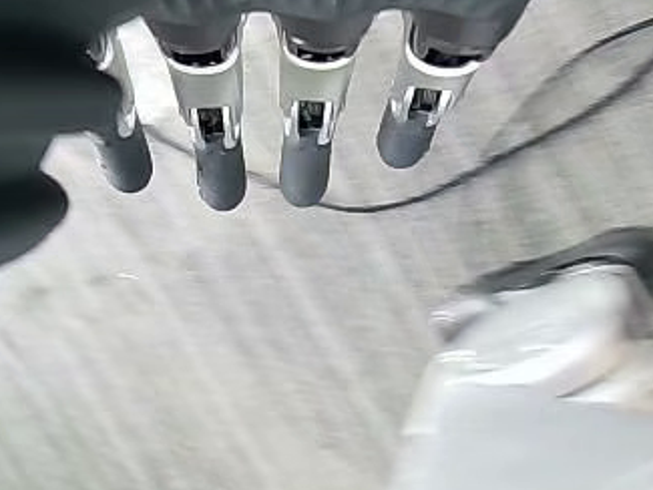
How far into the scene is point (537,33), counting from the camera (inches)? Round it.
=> 23 in.
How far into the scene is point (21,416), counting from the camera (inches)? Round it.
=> 32 in.
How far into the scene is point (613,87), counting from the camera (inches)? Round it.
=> 22 in.
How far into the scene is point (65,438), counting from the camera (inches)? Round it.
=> 31 in.
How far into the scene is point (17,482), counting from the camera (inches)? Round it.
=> 33 in.
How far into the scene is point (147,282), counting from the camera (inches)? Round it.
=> 29 in.
